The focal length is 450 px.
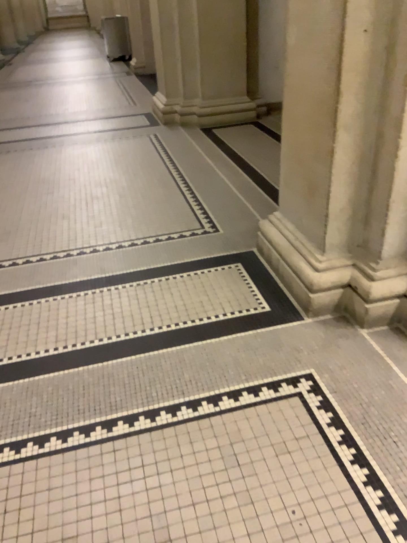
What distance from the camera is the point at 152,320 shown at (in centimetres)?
219

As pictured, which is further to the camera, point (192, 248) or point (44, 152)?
point (44, 152)

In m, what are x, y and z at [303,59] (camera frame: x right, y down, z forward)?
(0.43, -0.88, 1.94)

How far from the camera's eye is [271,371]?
72.9 inches

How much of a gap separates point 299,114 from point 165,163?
2316 mm

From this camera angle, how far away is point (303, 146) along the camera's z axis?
2.08 m

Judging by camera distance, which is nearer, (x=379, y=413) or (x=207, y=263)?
(x=379, y=413)

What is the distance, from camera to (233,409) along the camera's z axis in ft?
5.54

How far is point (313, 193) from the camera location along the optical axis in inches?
82.7

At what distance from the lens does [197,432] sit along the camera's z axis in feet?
5.28

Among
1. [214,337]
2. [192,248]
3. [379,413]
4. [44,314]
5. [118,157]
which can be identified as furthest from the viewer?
[118,157]

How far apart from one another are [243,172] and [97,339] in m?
2.31

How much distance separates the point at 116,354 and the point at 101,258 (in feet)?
2.97

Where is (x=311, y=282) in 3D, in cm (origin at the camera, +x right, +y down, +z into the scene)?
(50, 8, 209)

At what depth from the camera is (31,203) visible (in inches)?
141

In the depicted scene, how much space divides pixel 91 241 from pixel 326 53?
182cm

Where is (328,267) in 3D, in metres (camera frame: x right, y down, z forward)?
(0.58, 0.01, 2.08)

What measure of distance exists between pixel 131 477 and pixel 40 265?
5.30 feet

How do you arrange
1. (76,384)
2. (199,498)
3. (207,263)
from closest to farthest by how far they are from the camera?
(199,498) → (76,384) → (207,263)

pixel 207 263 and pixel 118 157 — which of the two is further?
pixel 118 157

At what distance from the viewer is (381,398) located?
169 cm

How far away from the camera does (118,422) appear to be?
1670mm

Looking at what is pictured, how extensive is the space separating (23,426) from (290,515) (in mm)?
994
